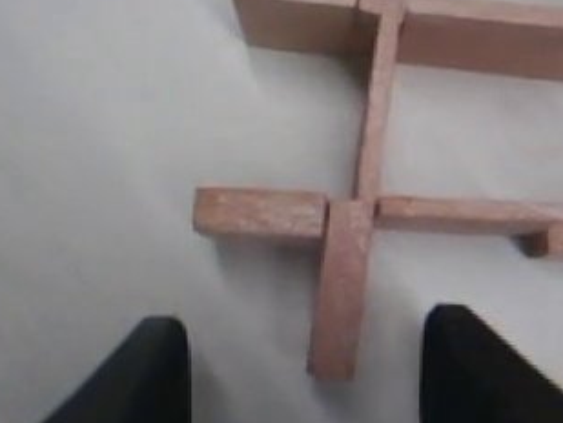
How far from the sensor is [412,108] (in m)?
0.146

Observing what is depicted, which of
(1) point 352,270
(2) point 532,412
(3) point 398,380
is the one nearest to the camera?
(2) point 532,412

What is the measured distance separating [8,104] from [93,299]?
0.118 feet

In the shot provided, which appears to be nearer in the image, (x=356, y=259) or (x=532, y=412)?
(x=532, y=412)

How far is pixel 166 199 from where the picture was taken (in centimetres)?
14.6

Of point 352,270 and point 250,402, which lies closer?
point 352,270

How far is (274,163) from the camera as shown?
0.480ft

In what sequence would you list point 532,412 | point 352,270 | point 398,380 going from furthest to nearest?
point 398,380
point 352,270
point 532,412

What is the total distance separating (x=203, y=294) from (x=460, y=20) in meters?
0.058

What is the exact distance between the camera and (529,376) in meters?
0.096

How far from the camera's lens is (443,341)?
4.16 inches

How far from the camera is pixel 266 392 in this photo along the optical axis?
0.142 m

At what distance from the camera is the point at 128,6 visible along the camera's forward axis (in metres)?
0.150

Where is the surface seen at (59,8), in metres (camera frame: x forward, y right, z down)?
(0.151, -0.038, -0.035)

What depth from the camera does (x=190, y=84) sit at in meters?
0.148

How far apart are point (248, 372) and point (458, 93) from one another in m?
0.056

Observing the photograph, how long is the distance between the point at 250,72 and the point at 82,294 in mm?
45

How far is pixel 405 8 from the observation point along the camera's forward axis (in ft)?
0.408

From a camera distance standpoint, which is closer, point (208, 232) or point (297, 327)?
point (208, 232)

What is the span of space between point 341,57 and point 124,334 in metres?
0.057

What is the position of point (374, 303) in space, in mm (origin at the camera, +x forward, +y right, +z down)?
(143, 15, 14)

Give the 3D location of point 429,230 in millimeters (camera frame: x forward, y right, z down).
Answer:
(141, 23, 3)

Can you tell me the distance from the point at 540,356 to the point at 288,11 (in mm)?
65
